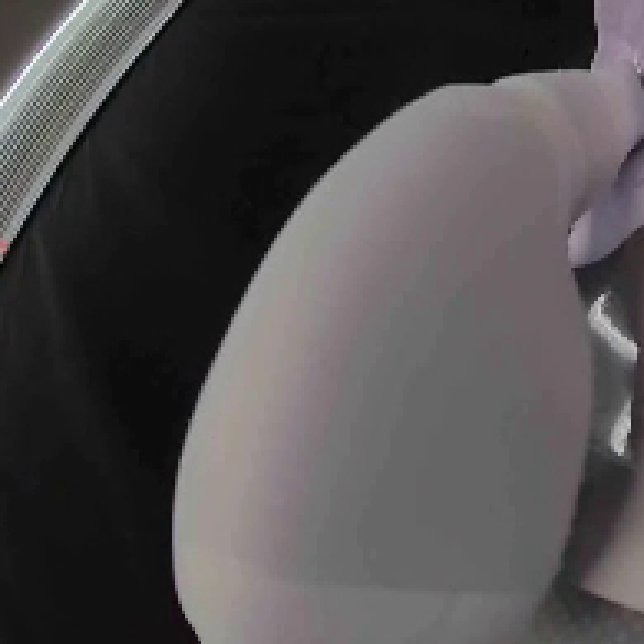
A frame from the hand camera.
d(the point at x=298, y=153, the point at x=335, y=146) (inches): 3.2
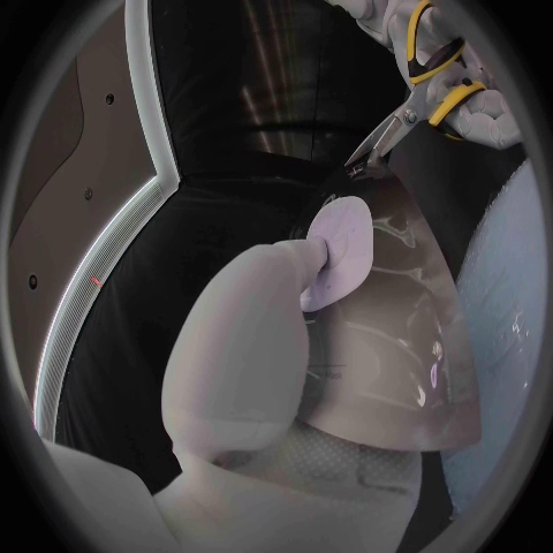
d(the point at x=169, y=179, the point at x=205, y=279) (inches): 41.9
